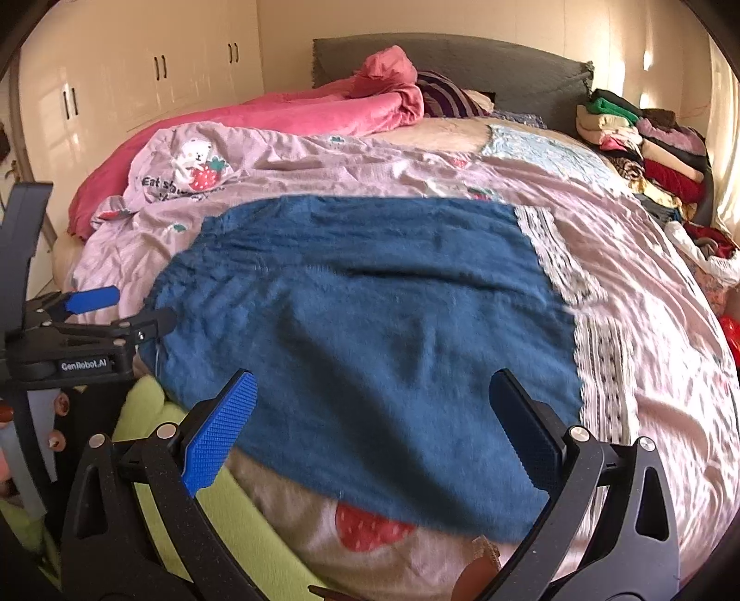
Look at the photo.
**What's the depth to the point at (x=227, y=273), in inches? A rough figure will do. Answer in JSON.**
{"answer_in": 11}

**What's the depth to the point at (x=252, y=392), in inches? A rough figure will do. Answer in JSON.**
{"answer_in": 4}

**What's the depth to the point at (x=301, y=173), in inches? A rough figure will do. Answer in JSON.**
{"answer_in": 19}

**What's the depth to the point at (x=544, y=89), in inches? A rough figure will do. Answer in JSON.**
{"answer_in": 49}

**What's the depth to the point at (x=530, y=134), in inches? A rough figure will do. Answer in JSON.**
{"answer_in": 40}

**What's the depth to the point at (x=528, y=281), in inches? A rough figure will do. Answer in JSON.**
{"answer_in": 11}

